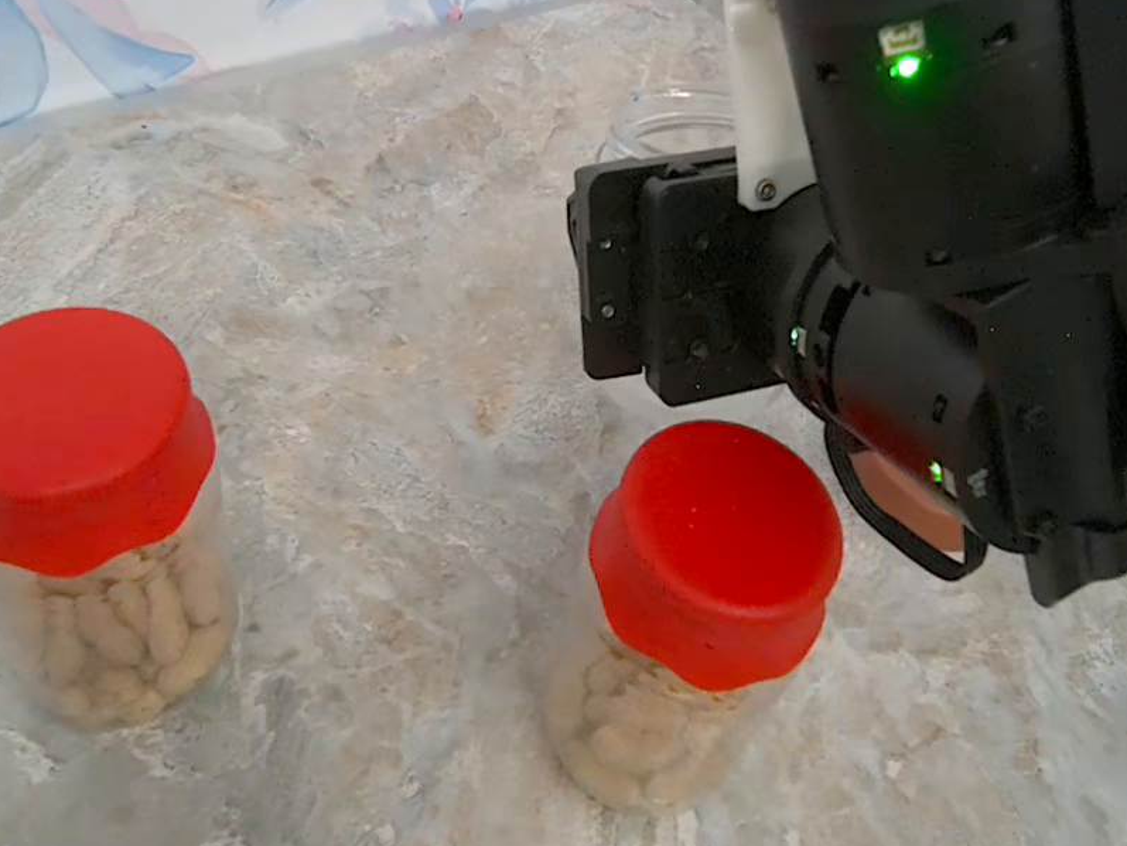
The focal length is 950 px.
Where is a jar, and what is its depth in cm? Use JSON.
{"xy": [68, 429], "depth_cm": 24.7}
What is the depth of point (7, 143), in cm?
51.1
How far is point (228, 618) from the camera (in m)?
0.33
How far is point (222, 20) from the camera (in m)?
0.59
